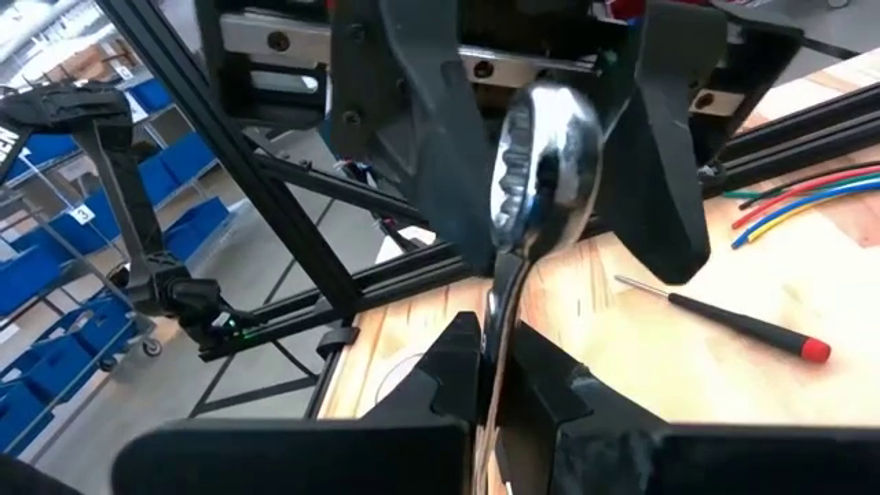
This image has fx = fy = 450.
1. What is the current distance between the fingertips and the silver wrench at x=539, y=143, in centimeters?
I estimate 5.2 centimeters.
